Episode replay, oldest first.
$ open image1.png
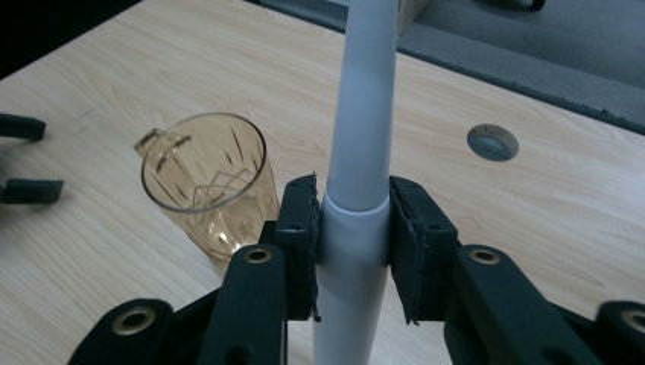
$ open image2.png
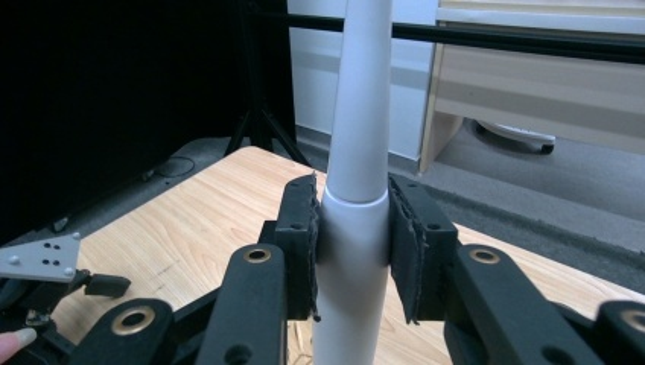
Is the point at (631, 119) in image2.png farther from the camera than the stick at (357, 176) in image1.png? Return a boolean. True
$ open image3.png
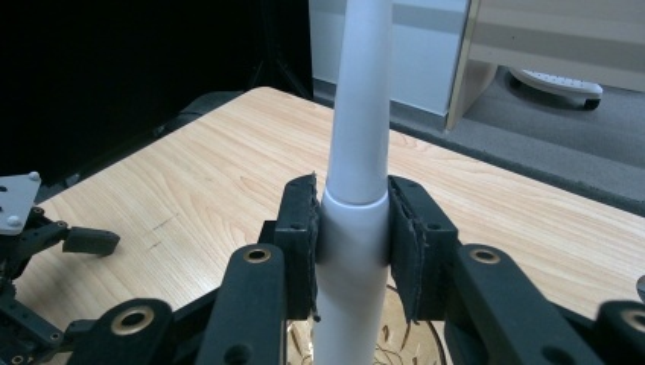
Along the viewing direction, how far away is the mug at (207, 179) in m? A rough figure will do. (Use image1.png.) 0.27
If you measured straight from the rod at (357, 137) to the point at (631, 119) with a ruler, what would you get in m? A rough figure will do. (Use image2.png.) 1.36
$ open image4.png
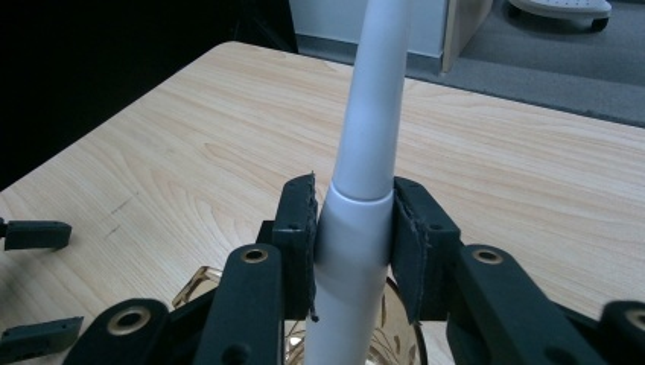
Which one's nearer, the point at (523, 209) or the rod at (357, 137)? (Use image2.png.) rod at (357, 137)
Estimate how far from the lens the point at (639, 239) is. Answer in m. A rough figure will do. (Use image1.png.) 0.27
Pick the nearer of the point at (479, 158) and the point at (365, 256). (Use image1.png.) point at (365, 256)
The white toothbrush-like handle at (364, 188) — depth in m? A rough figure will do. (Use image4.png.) 0.08
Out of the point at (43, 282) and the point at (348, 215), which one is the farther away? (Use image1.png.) point at (43, 282)
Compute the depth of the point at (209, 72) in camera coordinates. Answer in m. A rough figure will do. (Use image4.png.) 0.44
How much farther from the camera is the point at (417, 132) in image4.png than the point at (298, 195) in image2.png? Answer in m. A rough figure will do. 0.21
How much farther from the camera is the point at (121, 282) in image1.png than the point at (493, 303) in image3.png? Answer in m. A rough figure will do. 0.21
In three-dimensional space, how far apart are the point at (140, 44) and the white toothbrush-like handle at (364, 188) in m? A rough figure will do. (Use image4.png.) 1.34
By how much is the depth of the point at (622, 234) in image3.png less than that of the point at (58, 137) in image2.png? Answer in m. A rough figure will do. 0.78
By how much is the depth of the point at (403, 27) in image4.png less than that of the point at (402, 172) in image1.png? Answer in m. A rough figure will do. 0.24
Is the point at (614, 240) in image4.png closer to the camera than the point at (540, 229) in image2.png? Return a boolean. True
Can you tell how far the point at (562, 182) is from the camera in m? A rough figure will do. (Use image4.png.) 0.25
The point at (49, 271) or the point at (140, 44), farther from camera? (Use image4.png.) point at (140, 44)
